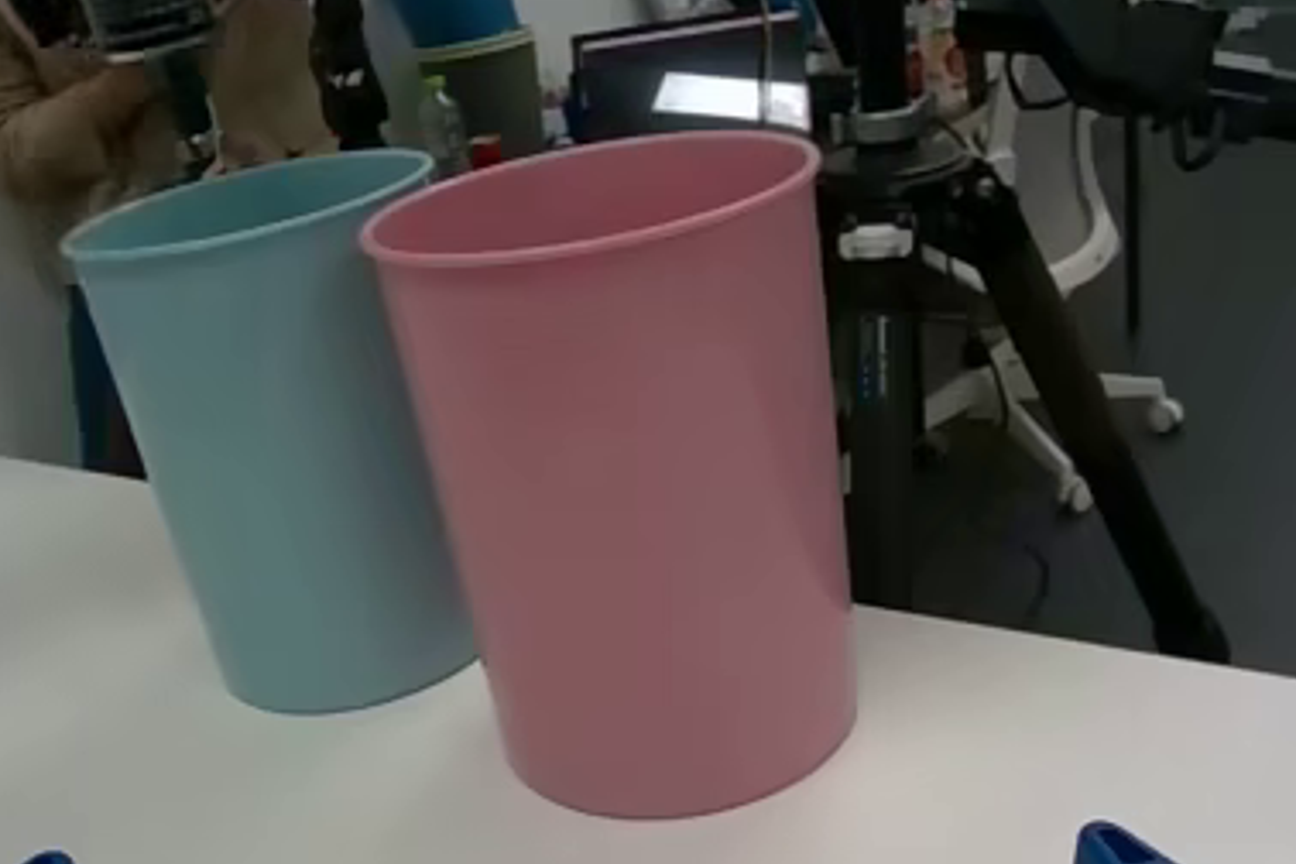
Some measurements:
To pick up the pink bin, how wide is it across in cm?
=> 13.8
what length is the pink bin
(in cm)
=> 26.3
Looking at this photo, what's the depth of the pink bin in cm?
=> 42.1
